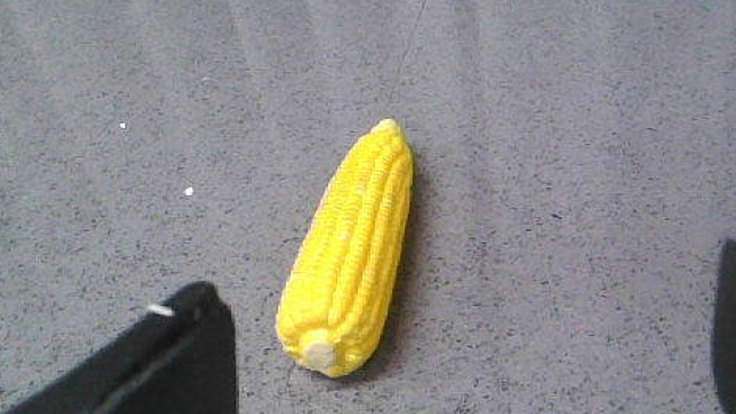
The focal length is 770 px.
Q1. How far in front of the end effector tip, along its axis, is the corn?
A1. 8.7 inches

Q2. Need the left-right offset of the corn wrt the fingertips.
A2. 2.3 inches left

